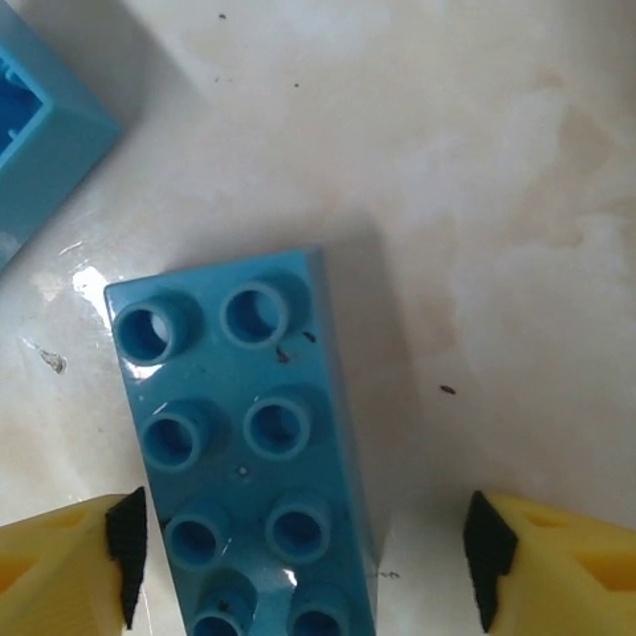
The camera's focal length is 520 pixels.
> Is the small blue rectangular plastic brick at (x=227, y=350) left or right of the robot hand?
left
